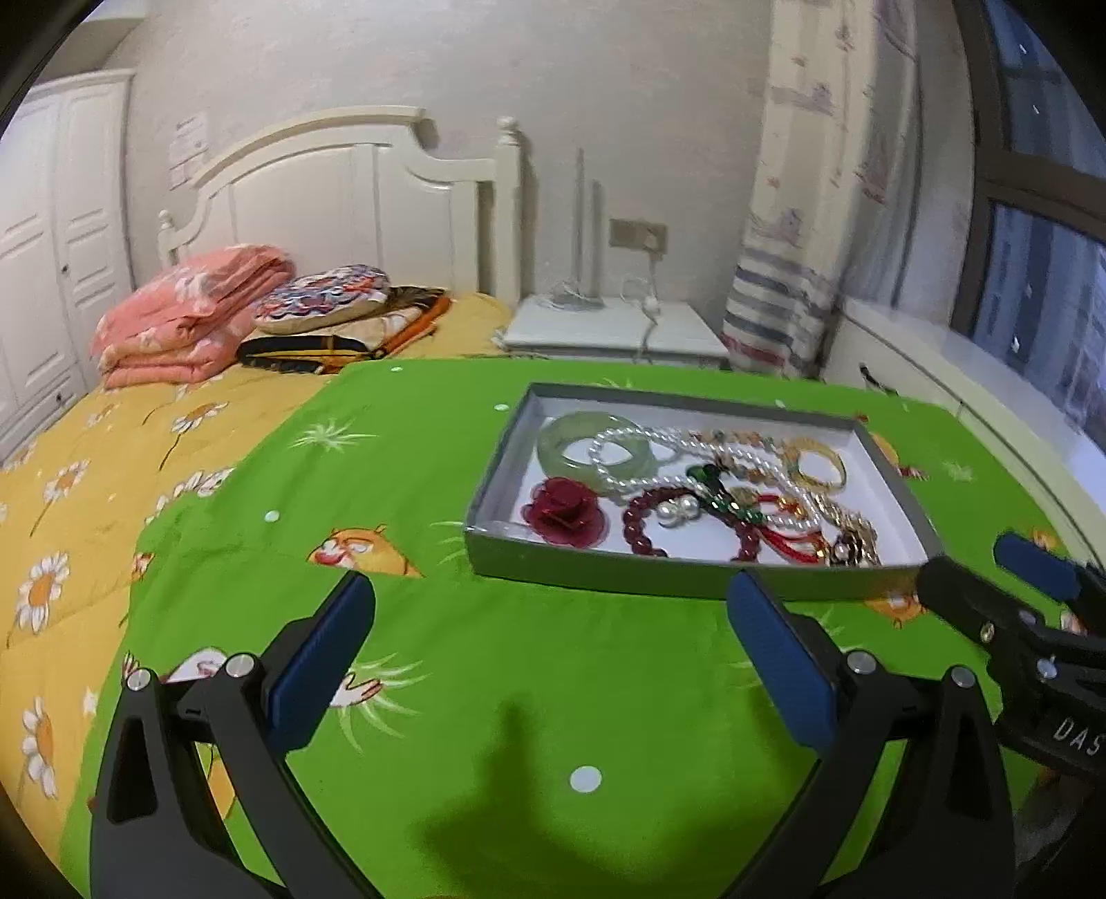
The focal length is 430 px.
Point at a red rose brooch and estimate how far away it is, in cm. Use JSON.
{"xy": [566, 516], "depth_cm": 23.2}
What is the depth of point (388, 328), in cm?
92.3
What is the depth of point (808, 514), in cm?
24.6
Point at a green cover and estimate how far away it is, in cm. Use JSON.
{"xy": [504, 688], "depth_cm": 16.7}
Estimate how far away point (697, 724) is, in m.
0.150
